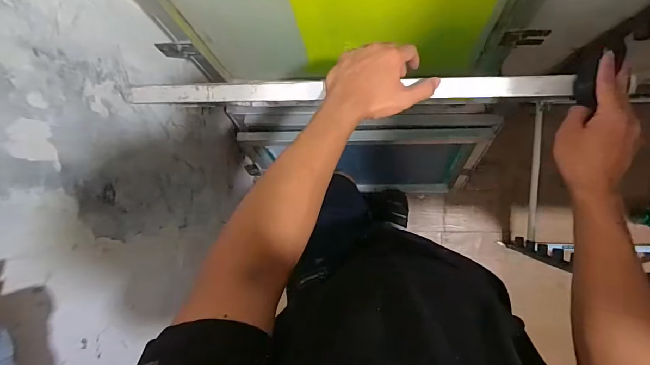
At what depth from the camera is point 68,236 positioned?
0.574 m

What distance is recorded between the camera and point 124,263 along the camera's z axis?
27.24 inches

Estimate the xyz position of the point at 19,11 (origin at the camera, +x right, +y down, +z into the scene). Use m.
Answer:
(-0.409, -0.230, 0.506)

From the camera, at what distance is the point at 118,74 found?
69.0 cm

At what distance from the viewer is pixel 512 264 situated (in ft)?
4.238

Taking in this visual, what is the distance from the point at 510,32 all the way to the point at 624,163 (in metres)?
0.365

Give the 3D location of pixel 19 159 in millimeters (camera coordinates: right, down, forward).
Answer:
(-407, -31, 506)

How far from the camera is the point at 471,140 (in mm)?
976

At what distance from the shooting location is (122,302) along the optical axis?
0.688 metres

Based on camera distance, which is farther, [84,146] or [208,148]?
[208,148]

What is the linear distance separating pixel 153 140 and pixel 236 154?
0.432m

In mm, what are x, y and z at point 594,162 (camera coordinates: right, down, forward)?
(297, -22, 399)

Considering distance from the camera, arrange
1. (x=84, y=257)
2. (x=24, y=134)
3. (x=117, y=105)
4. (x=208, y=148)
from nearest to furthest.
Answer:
(x=24, y=134), (x=84, y=257), (x=117, y=105), (x=208, y=148)

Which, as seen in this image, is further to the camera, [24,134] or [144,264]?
[144,264]

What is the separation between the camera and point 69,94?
22.85 inches

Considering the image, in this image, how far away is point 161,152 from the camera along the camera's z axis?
0.836m

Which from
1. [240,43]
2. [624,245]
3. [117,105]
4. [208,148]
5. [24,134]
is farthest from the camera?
[208,148]

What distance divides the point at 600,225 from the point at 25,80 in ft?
2.383

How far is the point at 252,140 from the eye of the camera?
102.5cm

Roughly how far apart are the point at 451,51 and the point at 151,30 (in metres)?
0.645

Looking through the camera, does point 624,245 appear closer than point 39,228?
Yes

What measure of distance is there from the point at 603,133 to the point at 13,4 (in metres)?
0.746

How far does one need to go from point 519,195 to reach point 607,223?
964 mm
